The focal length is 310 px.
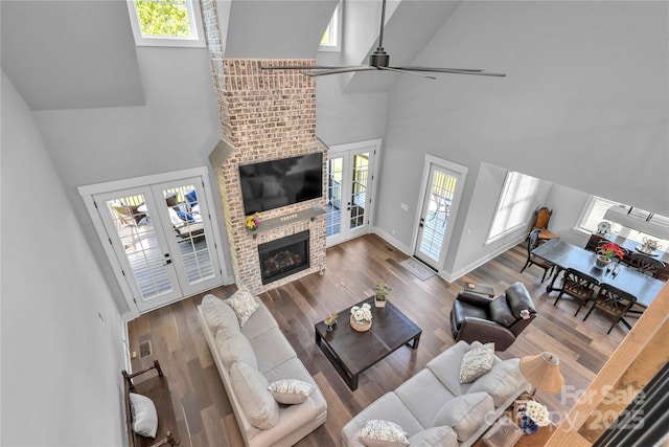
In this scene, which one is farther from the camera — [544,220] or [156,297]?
[544,220]

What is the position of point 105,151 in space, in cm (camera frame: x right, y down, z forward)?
(-298, -94, 409)

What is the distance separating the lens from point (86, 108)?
381 centimetres

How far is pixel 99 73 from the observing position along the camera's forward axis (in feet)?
11.3

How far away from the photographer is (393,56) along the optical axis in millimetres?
5078

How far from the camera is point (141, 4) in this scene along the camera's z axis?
379 centimetres

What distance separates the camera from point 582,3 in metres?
3.49

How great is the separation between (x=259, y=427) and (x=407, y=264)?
4.32 m

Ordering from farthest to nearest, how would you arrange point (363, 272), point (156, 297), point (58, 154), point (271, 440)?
point (363, 272)
point (156, 297)
point (58, 154)
point (271, 440)

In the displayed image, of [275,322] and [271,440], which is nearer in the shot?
[271,440]

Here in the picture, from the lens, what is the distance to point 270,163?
4.88 metres

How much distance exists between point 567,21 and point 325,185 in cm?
387

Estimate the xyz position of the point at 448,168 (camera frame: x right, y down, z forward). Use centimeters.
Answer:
(200, -97, 550)

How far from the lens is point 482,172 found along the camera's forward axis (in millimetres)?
5117

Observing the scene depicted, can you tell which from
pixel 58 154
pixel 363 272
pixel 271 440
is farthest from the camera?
pixel 363 272

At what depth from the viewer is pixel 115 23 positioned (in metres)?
3.04

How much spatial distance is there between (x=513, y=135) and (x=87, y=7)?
5.08 m

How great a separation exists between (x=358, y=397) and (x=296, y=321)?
1577mm

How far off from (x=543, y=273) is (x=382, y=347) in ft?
14.6

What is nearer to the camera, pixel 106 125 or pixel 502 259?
pixel 106 125

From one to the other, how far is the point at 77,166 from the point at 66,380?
2873 mm

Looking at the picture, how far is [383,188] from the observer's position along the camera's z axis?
716cm

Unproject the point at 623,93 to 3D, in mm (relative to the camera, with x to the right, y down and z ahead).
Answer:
(3114, -1397, 3393)
